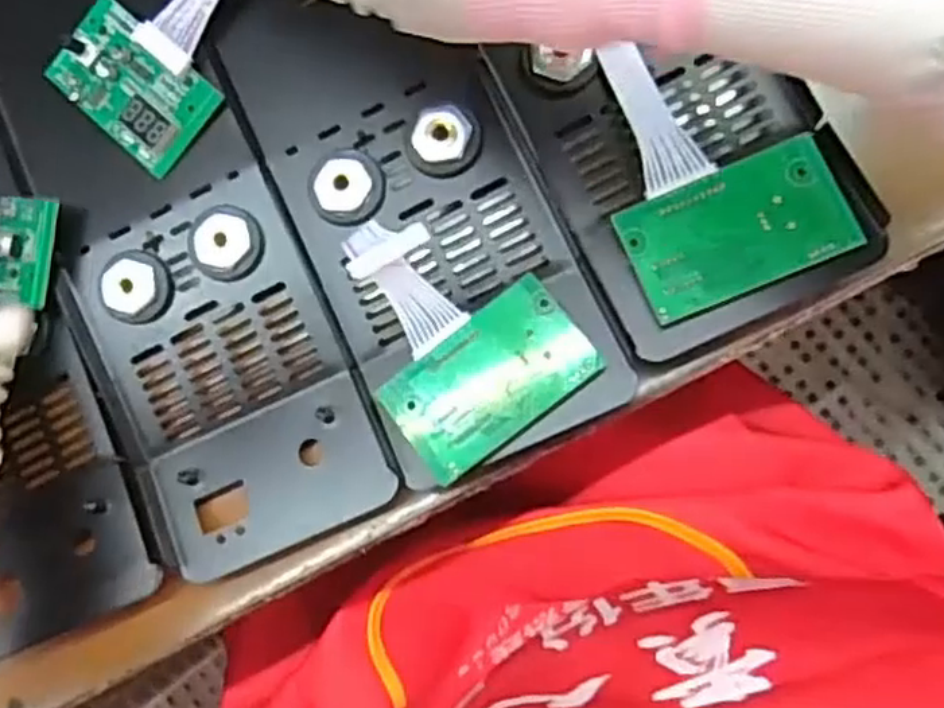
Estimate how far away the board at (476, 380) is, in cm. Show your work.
Opposite edges: (408, 442), (570, 318)
Actual size ≈ 7.6 cm
Apparent size = √((570 − 408)² + (442 − 318)²) = 204 px
Focal length ≈ 890 px
Depth = focal length × actual size / apparent size = 890 × 7.6 / 204 = 33.2 cm
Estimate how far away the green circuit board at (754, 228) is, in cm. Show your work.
Opposite edges: (635, 273), (839, 186)
Actual size ≈ 8.0 cm
Apparent size = √((839 − 635)² + (273 − 186)²) = 222 px
Depth = focal length × actual size / apparent size = 890 × 8.0 / 222 = 32.1 cm
